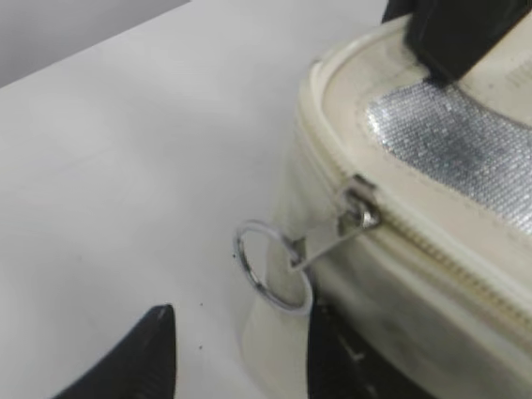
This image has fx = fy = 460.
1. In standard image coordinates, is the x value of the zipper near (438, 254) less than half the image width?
No.
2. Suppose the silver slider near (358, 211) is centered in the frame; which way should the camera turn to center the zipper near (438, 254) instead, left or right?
Right.
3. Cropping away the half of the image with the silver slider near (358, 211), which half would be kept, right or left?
Left.
